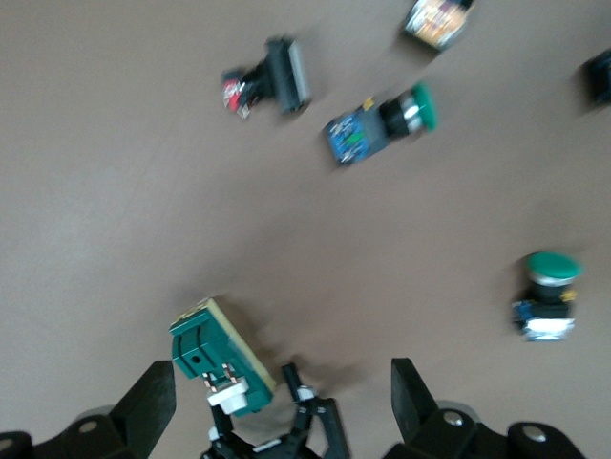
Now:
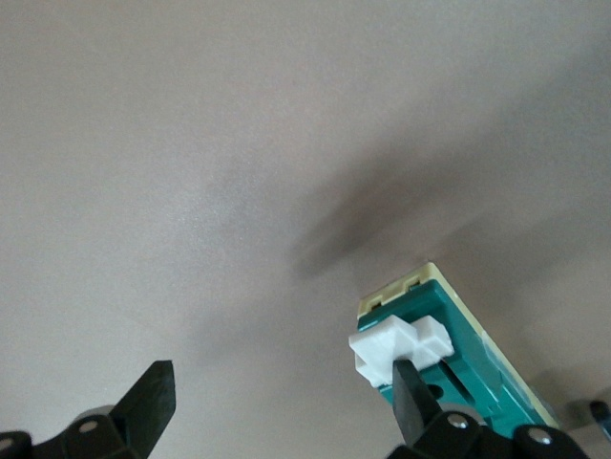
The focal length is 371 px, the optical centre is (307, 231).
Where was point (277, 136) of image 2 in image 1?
[133, 231]
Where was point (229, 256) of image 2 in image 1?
[103, 288]
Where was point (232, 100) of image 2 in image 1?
[110, 211]
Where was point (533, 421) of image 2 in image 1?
[248, 375]
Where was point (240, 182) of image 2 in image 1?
[112, 250]
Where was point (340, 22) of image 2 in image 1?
[165, 187]
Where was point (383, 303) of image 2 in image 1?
[183, 318]
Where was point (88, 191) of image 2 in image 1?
[12, 244]
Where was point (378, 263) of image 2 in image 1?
[185, 297]
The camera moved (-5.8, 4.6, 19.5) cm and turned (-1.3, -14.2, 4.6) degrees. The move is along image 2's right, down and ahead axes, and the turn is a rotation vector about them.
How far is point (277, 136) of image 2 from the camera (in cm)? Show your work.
Match in image 1: (133, 231)
Lens distortion: small
With the camera's turn undone = (133, 231) rotated by (1.3, 14.2, -4.6) degrees = (235, 232)
Parallax in y = 232 - 136 = 96 px
Pixels from centre = 232 - 231 = 1 px
Depth = (focal length · move down - pixels from centre · move ahead) / parallax = (371 · 4.6 - 1 · 19.5) / 96 = (1706.6 - 19.5) / 96 = 1687.1 / 96 = 17.6 cm
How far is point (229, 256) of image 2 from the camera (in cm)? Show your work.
Match in image 1: (103, 288)
Lens distortion: small
With the camera's turn undone = (103, 288) rotated by (1.3, 14.2, -4.6) degrees = (215, 286)
Parallax in y = 286 - 256 = 30 px
Pixels from centre = 286 - 231 = 55 px
Depth = (focal length · move down - pixels from centre · move ahead) / parallax = (371 · 4.6 - 55 · 19.5) / 30 = (1706.6 - 1072.5) / 30 = 634.1 / 30 = 21.1 cm
